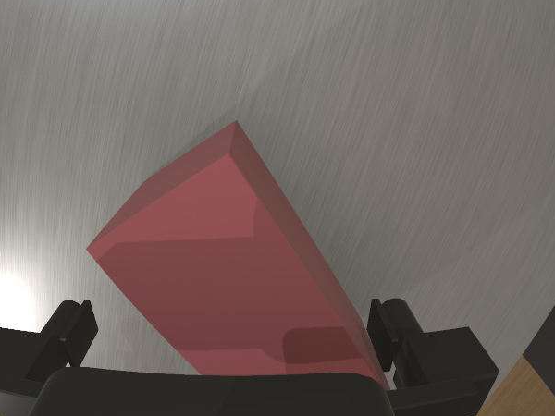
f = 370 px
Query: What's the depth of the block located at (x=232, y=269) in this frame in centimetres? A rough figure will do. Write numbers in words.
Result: eight centimetres
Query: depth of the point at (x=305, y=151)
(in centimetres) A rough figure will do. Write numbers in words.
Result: thirteen centimetres
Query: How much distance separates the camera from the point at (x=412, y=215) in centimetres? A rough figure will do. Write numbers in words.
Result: fourteen centimetres
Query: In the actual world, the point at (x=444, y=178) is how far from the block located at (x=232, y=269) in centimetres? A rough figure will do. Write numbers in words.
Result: ten centimetres
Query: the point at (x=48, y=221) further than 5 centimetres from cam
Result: yep
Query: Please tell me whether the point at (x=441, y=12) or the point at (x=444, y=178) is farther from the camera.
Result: the point at (x=444, y=178)
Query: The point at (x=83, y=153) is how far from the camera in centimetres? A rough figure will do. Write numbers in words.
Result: twelve centimetres
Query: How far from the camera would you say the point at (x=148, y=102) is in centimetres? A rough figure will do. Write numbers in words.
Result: twelve centimetres
